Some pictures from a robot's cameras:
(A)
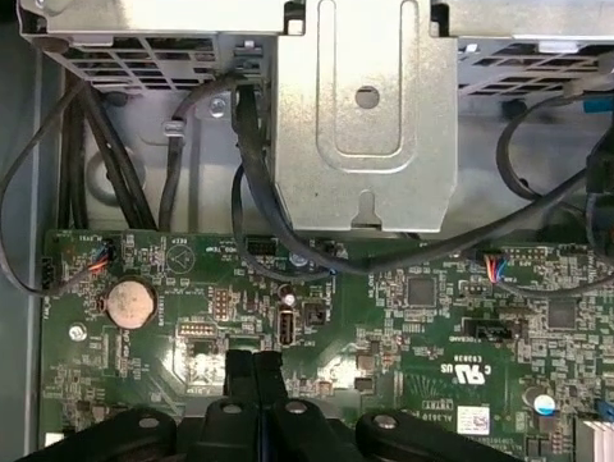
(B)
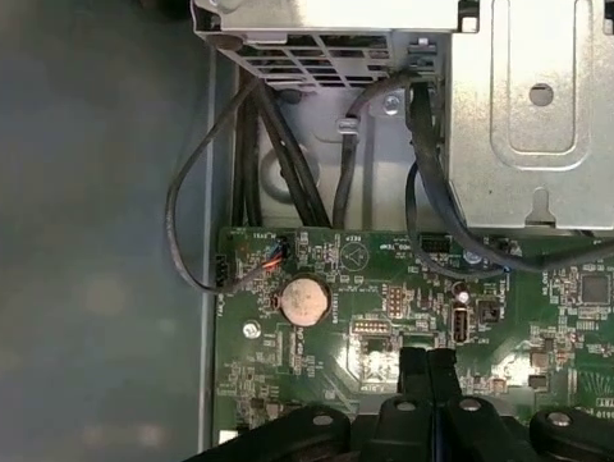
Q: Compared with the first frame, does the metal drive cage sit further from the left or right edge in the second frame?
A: left
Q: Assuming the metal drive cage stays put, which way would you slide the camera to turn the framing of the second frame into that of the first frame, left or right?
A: right
